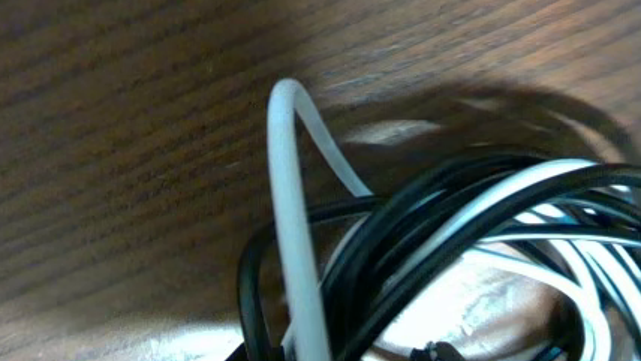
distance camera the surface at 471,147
10.4cm

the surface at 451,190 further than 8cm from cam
yes

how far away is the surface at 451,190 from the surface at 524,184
1.5cm

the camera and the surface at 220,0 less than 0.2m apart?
yes

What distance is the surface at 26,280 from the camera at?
9.6cm

